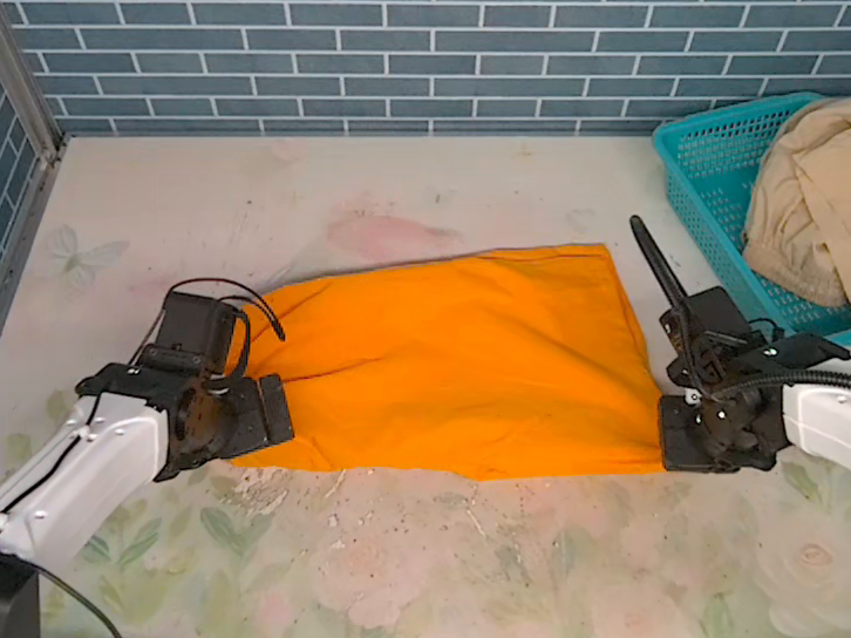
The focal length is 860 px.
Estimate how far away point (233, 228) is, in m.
1.15
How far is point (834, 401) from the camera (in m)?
0.59
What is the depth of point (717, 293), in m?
0.74
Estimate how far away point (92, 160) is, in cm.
123.7
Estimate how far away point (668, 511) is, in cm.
90.2
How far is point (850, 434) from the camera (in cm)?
57.8
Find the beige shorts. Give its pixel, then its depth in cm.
(848, 197), 102.3 cm
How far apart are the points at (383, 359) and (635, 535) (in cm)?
32.8
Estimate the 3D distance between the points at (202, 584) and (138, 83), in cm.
68.9
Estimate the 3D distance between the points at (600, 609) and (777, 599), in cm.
17.5
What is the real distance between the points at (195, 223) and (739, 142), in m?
0.74
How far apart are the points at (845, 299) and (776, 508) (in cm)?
26.6
